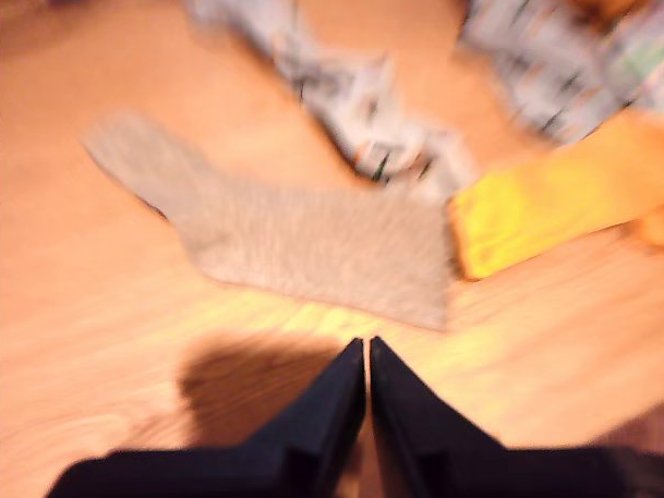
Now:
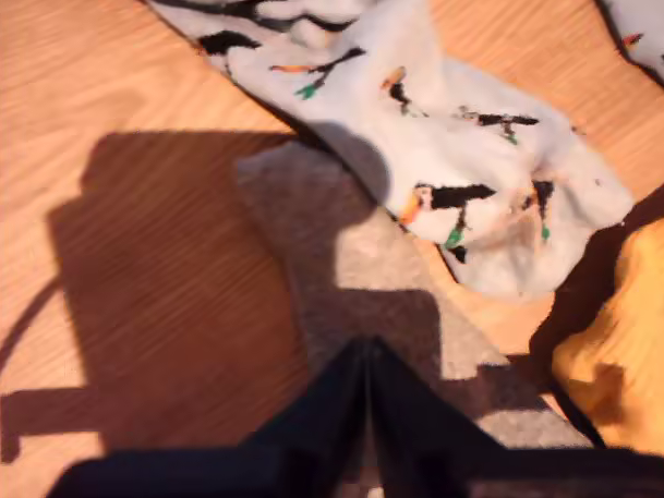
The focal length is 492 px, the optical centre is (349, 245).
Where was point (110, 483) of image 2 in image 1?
on the gripper
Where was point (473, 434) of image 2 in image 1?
on the gripper
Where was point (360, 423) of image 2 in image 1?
on the gripper
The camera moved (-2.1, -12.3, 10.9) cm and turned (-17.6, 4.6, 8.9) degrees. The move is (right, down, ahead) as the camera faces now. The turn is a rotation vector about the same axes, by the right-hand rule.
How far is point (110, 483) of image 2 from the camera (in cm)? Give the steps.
Same point in image 1: it moves with the camera, so can't triangulate
Depth by eye ~ 5.4 cm
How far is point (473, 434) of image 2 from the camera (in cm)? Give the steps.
Same point in image 1: it moves with the camera, so can't triangulate
Depth by eye ~ 8.3 cm
